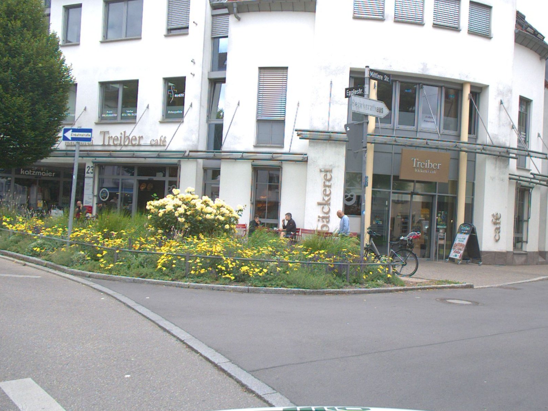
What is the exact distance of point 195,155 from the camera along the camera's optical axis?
19.1 meters

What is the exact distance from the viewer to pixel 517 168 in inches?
839

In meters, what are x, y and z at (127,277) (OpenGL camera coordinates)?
(-2.55, -1.20, -9.74)

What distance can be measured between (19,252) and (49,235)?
909 mm

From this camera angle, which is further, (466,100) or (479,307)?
(466,100)

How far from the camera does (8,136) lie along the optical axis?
1874 centimetres

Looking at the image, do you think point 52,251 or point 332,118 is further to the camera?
point 332,118

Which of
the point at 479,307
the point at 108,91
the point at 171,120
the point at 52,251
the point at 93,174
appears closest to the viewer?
the point at 479,307

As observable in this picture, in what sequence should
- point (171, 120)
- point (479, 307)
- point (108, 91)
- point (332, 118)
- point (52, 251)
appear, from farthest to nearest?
point (108, 91), point (171, 120), point (332, 118), point (52, 251), point (479, 307)

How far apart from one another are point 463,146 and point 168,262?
455 inches

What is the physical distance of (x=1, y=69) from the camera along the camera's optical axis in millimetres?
16885

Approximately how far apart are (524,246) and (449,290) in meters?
12.7

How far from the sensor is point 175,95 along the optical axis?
21.6 m

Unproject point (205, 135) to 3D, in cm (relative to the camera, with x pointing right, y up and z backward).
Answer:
(-258, 252, -2111)

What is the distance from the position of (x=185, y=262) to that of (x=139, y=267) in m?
0.81

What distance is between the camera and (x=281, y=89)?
64.6 ft

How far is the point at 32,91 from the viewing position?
1786cm

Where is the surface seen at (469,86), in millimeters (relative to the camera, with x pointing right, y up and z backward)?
(7074, 4103, -19754)

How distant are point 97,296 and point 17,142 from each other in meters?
11.6

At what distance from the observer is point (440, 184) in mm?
19863

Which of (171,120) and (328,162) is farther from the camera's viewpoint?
(171,120)

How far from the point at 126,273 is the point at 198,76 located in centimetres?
1239

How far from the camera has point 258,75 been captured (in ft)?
65.3
